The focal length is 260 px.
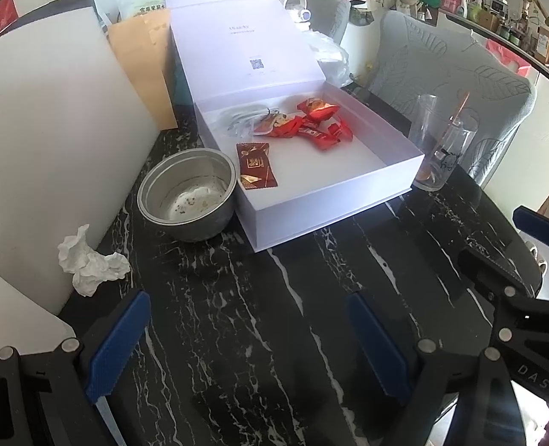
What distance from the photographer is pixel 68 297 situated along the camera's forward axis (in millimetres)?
202

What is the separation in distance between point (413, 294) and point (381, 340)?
180mm

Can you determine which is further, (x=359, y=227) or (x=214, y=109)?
(x=214, y=109)

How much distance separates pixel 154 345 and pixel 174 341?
1.9 centimetres

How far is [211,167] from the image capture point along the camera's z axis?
27.0 cm

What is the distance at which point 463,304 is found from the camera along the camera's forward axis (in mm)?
217

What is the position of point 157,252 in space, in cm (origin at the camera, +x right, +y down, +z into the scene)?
(-11.9, 3.1, 24.7)

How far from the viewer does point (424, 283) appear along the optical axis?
0.234 metres

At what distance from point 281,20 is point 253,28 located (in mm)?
64

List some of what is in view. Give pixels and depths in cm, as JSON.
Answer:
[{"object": "open white lidded box", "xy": [327, 195], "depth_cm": 23.6}, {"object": "black marble-patterned table", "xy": [259, 345], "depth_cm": 19.9}]

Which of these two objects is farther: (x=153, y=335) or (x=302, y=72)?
(x=302, y=72)

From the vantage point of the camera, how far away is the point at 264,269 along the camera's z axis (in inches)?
9.53

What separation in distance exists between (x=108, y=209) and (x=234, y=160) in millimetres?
170

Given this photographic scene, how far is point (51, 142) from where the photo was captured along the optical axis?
0.170m

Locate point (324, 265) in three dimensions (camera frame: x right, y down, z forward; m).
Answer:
(0.048, 0.041, 0.247)

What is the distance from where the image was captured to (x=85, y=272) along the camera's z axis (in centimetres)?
19.6

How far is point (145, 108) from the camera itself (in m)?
0.340

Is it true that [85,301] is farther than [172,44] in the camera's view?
No
